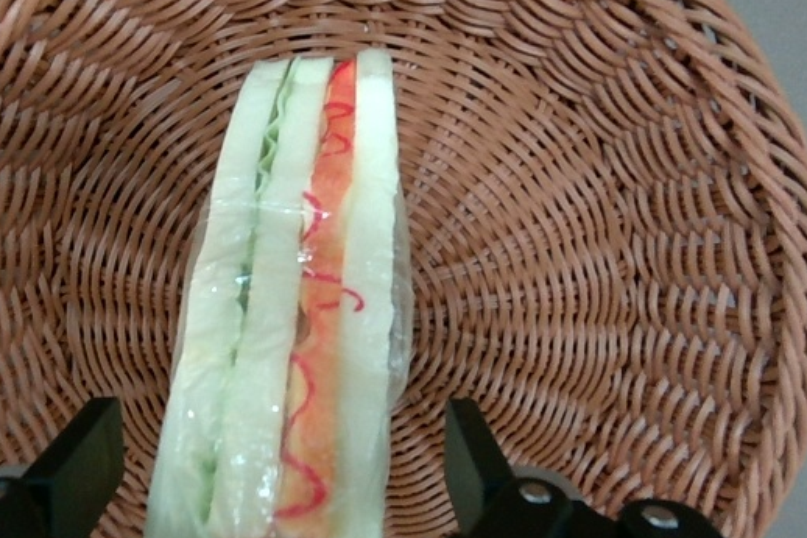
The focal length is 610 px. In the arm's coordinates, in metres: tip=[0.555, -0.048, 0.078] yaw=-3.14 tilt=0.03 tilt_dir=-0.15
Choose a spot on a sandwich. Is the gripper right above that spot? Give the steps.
Sandwich: at (298, 337)
Going straight down, the gripper lands at: (288, 413)
Error right in the picture ~ 0.005 m
Error up in the picture ~ 0.029 m
Picture right, in the arm's axes = (cos(yaw), sin(yaw)) = (cos(-3.14), sin(-3.14)) = (-1.000, -0.002)
Picture up, in the arm's axes = (-sin(yaw), cos(yaw)) = (0.002, -1.000)
Move = error right * picture right + error up * picture up = 0.005 * (-1.000, -0.002) + 0.029 * (0.002, -1.000) = (-0.005, -0.029) m
Target = tip + move = (0.555, -0.048) + (-0.005, -0.029) = (0.550, -0.077) m
Length of the move = sqrt((-0.005)**2 + (-0.029)**2) = 0.029 m
Lined up (within 0.02 m)? 0.029 >= 0.02, so no
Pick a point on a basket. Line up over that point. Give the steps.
Basket: at (578, 228)
Going straight down, the gripper lands at: (288, 413)
Error right in the picture ~ 0.099 m
Error up in the picture ~ 0.040 m
Picture right, in the arm's axes = (cos(yaw), sin(yaw)) = (cos(-3.14), sin(-3.14)) = (-1.000, -0.002)
Picture up, in the arm's axes = (-sin(yaw), cos(yaw)) = (0.002, -1.000)
Move = error right * picture right + error up * picture up = 0.099 * (-1.000, -0.002) + 0.040 * (0.002, -1.000) = (-0.099, -0.040) m
Target = tip + move = (0.555, -0.048) + (-0.099, -0.040) = (0.456, -0.088) m
Length of the move = sqrt((-0.099)**2 + (-0.040)**2) = 0.107 m
Lined up before moving (within 0.02 m)? 0.107 >= 0.02, so no
